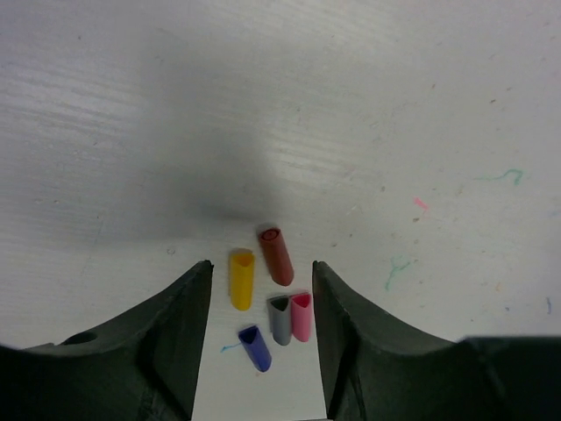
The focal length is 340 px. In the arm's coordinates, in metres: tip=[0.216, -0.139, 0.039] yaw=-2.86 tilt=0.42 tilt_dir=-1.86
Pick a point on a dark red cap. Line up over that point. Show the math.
Dark red cap: at (272, 241)
Spot straight below the gripper: (256, 236)
Gap right in the image ≈ 0.008 m
Gap up in the image ≈ -0.002 m
Image right, in the arm's axes = (cos(yaw), sin(yaw)) = (cos(-2.86), sin(-2.86)) = (-0.961, -0.278)
Image up, in the arm's axes = (-sin(yaw), cos(yaw)) = (0.278, -0.961)
Move = gap right × image right + gap up × image up = 0.008 × (-0.961, -0.278) + (-0.002) × (0.278, -0.961) = (-0.008, 0.000) m
Goal = tip + move = (0.216, -0.139) + (-0.008, 0.000) = (0.208, -0.139) m
Length of the move = √((-0.008)² + 0.000²) = 0.008 m
Already lined up (within 0.02 m)? 0.008 < 0.02, so yes
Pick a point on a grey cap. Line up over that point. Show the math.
Grey cap: at (277, 304)
Spot straight below the gripper: (256, 236)
Gap right in the image ≈ 0.011 m
Gap up in the image ≈ -0.046 m
Image right, in the arm's axes = (cos(yaw), sin(yaw)) = (cos(-2.86), sin(-2.86)) = (-0.961, -0.278)
Image up, in the arm's axes = (-sin(yaw), cos(yaw)) = (0.278, -0.961)
Move = gap right × image right + gap up × image up = 0.011 × (-0.961, -0.278) + (-0.046) × (0.278, -0.961) = (-0.023, 0.041) m
Goal = tip + move = (0.216, -0.139) + (-0.023, 0.041) = (0.193, -0.098) m
Length of the move = √((-0.023)² + 0.041²) = 0.047 m
Already lined up (within 0.02 m)? 0.047 ≥ 0.02, so no
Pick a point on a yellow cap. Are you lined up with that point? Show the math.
Yellow cap: at (242, 260)
Spot straight below the gripper: (256, 236)
Gap right in the image ≈ -0.008 m
Gap up in the image ≈ -0.012 m
Image right, in the arm's axes = (cos(yaw), sin(yaw)) = (cos(-2.86), sin(-2.86)) = (-0.961, -0.278)
Image up, in the arm's axes = (-sin(yaw), cos(yaw)) = (0.278, -0.961)
Move = gap right × image right + gap up × image up = -0.008 × (-0.961, -0.278) + (-0.012) × (0.278, -0.961) = (0.004, 0.014) m
Goal = tip + move = (0.216, -0.139) + (0.004, 0.014) = (0.220, -0.125) m
Length of the move = √(0.004² + 0.014²) = 0.015 m
Lined up (within 0.02 m)? 0.015 < 0.02, so yes
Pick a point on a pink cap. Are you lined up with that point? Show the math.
Pink cap: at (301, 302)
Spot straight below the gripper: (256, 236)
Gap right in the image ≈ 0.025 m
Gap up in the image ≈ -0.048 m
Image right, in the arm's axes = (cos(yaw), sin(yaw)) = (cos(-2.86), sin(-2.86)) = (-0.961, -0.278)
Image up, in the arm's axes = (-sin(yaw), cos(yaw)) = (0.278, -0.961)
Move = gap right × image right + gap up × image up = 0.025 × (-0.961, -0.278) + (-0.048) × (0.278, -0.961) = (-0.037, 0.039) m
Goal = tip + move = (0.216, -0.139) + (-0.037, 0.039) = (0.179, -0.100) m
Length of the move = √((-0.037)² + 0.039²) = 0.054 m
Lined up (within 0.02 m)? 0.054 ≥ 0.02, so no
